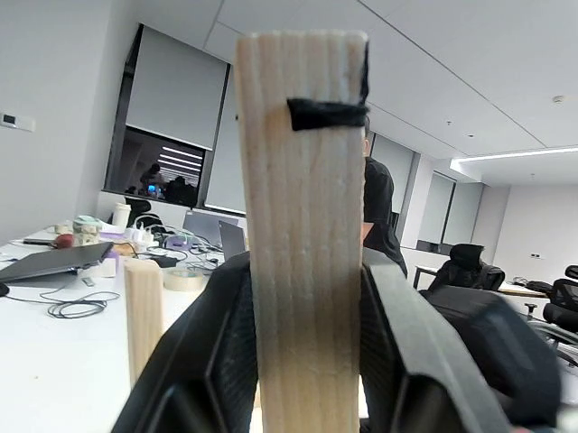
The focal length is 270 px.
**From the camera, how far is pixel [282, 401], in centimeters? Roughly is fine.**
8 cm

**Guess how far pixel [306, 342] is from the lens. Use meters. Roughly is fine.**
0.08 m

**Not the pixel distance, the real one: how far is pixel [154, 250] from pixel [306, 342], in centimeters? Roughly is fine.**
138 cm

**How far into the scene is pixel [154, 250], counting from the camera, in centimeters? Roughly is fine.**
128 cm

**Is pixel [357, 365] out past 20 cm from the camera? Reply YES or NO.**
NO

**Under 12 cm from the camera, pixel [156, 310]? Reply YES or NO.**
NO

